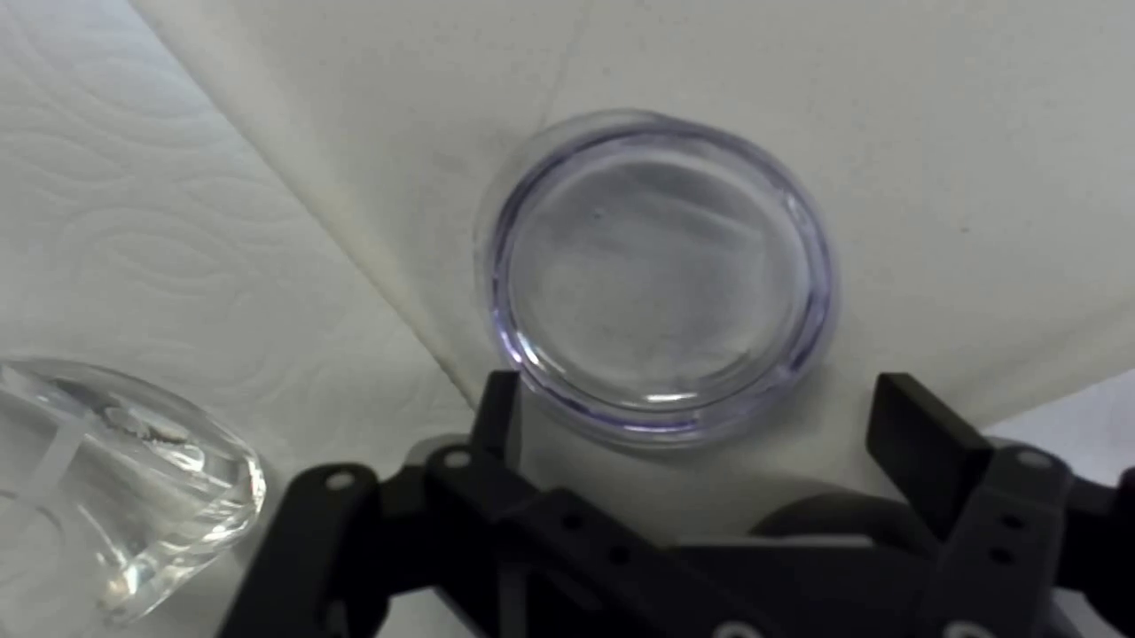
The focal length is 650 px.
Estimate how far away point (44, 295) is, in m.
0.161
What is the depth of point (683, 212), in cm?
15.3
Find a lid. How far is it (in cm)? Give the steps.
Pixel: (660, 274)
Edge pixels: (495, 227), (826, 345)
Size in pixels = √((826 − 495)² + (345 − 227)²) = 351 px
Physical size ≈ 8.7 cm
Distance = focal length × physical size / size in pixels = 650 × 8.7 / 351 = 16.1 cm
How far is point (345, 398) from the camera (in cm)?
17.1
